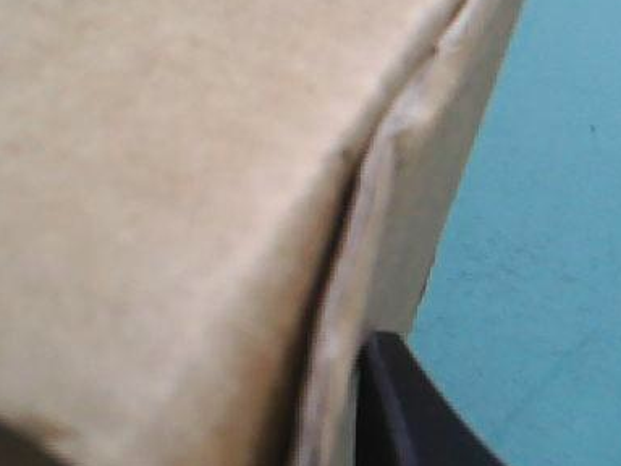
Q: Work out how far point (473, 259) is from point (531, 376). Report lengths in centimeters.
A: Somewhere around 4.3 centimeters.
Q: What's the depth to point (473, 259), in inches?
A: 11.0 inches.
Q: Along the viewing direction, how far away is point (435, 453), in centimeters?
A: Roughly 8.7 centimeters.
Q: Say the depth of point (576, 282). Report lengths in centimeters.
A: Roughly 27.6 centimeters from the viewpoint.
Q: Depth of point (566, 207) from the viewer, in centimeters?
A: 29.1 centimeters from the camera.
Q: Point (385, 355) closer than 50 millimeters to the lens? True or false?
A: false
